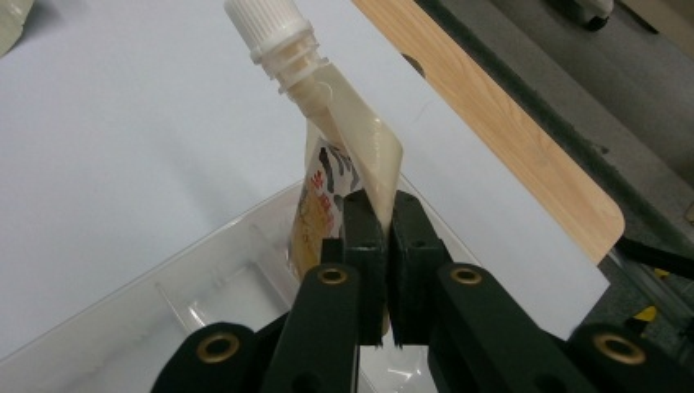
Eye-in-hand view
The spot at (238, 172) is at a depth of 9.9 inches.
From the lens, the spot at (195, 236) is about 9.0 inches away.
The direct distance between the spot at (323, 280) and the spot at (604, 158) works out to 56.6 inches.
